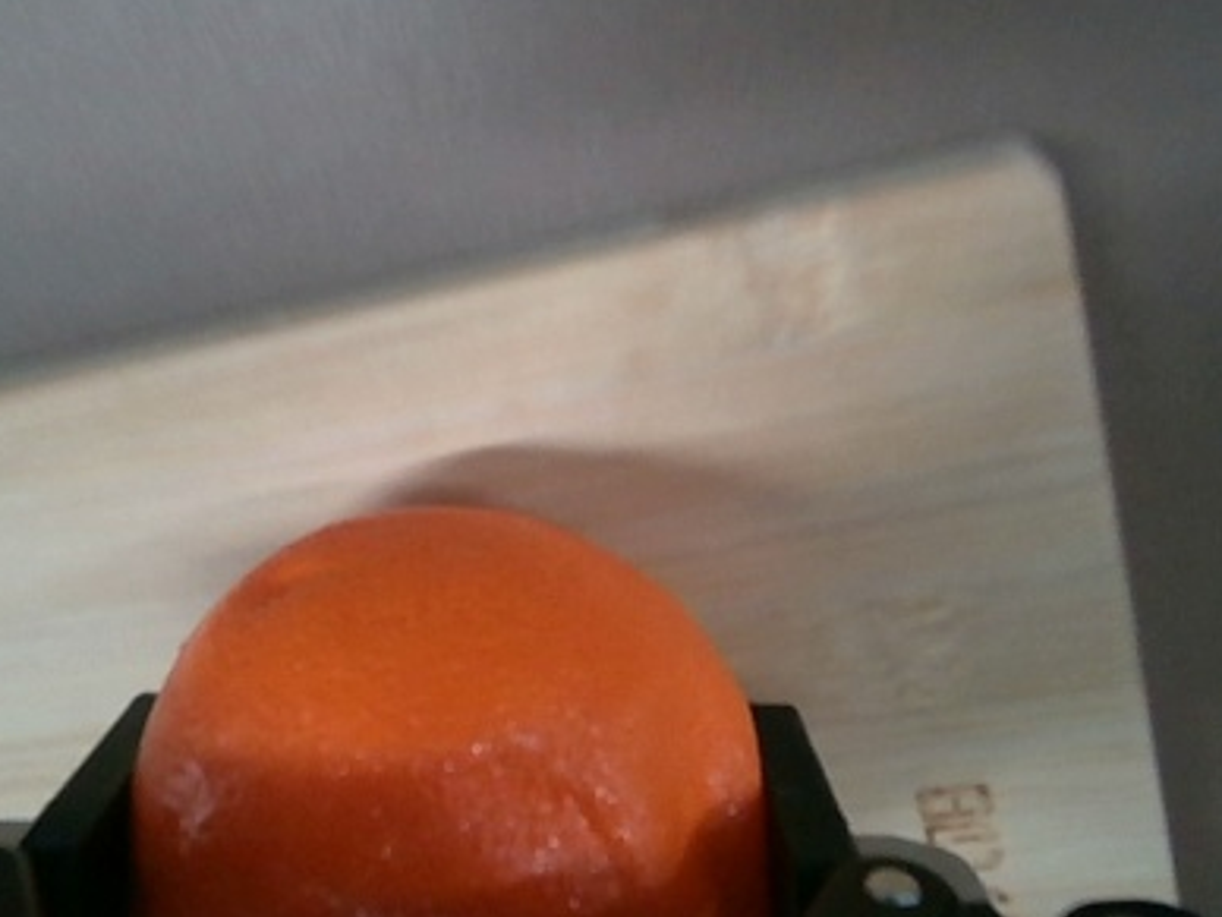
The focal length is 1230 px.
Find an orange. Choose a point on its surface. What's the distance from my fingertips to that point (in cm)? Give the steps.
Where the fingertips would meet: at (465, 793), depth ≈ 16.4 cm
Orange: at (451, 783), depth ≈ 11.8 cm
Forward = object depth - fingertip depth = 11.8 - 16.4 = -4.6 cm
Right of the fingertips ≈ 0.2 cm
Down from the fingertips ≈ -1.9 cm
Straight-line distance = sqrt(forward^2 + right^2 + down^2) = sqrt((-4.6)^2 + 0.2^2 + (-1.9)^2) = 5.0 cm
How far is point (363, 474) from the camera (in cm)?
17.4
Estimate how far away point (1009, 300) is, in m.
0.151
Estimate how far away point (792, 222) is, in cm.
15.3
